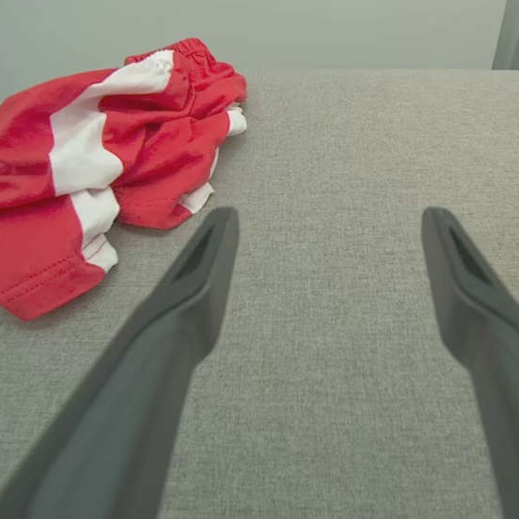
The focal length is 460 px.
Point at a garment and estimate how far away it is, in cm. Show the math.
Position in the image: (104, 139)
Endpoints: (34, 86), (134, 223)
Apparent span = √((134 - 34)² + (223 - 86)²) = 170 px
Real span ≈ 9.7 cm
Distance from the camera = focal length · real span / apparent span = 460 · 9.7 / 170 = 26.2 cm
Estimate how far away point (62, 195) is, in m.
0.241
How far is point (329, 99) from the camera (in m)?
0.405
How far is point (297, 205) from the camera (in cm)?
28.5
